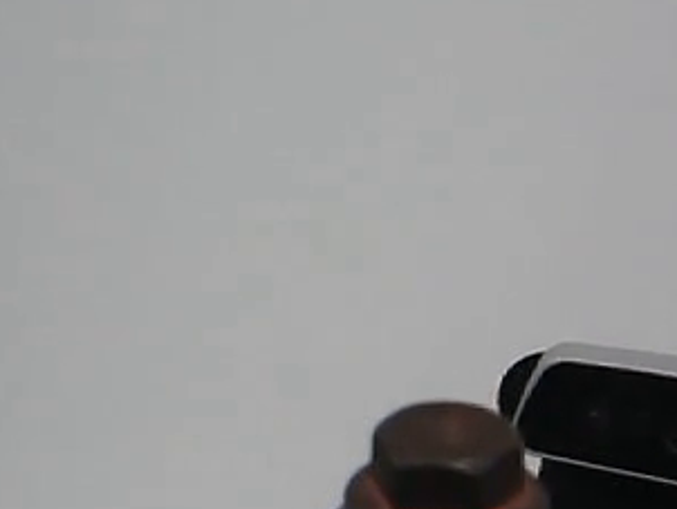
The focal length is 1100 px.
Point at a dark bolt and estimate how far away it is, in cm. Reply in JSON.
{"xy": [449, 460], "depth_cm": 9.5}
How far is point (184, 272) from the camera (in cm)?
73.1
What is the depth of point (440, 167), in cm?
67.4
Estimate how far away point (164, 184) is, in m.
0.724
